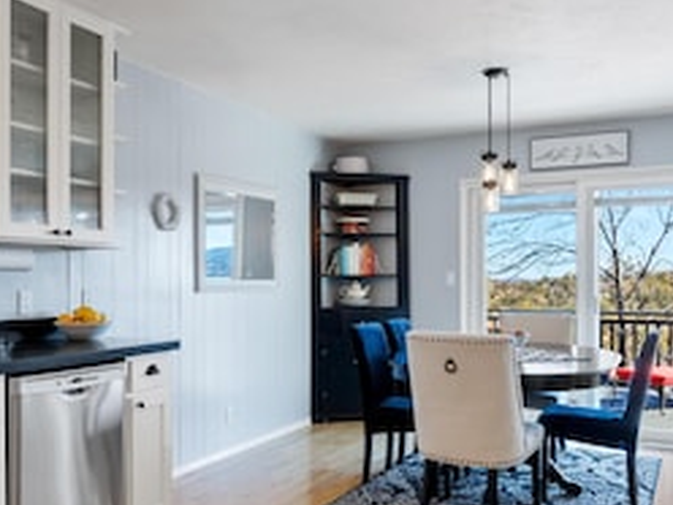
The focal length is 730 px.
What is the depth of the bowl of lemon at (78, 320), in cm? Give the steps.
Edge pixels: (55, 322), (108, 322)
Real size ≈ 23.7 cm
Apparent size = 108 − 55 = 53 px
Depth = focal length × real size ÷ apparent size = 730 × 23.7 ÷ 53 = 326.4 cm
